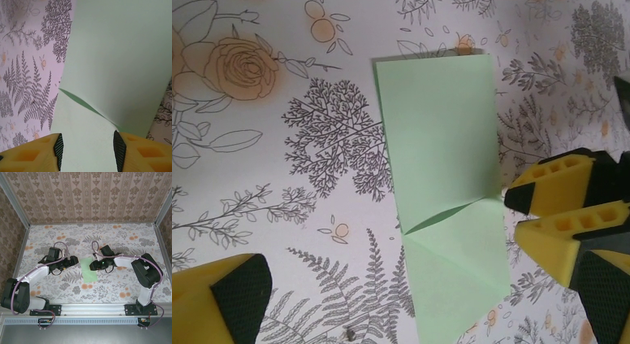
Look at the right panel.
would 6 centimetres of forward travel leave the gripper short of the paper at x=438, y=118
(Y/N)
Y
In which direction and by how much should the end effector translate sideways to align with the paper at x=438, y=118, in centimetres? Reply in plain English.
To line the gripper up with the paper at x=438, y=118, it needs to move 1.2 centimetres right.
